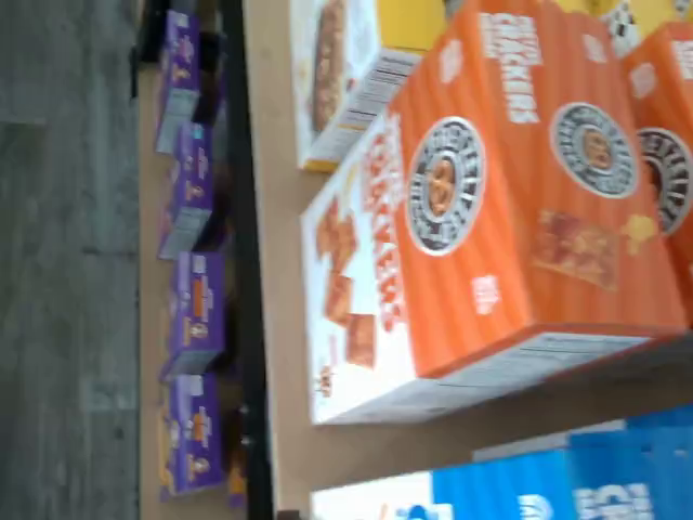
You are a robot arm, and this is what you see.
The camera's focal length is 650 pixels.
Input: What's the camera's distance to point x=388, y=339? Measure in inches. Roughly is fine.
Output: 12 in.
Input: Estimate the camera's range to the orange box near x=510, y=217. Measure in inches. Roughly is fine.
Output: 9 in.
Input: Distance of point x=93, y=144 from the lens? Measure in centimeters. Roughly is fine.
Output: 118 cm.
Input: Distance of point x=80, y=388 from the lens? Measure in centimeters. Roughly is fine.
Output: 102 cm.
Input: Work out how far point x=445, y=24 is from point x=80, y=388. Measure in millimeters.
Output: 881 mm.
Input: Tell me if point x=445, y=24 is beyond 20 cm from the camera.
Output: Yes.
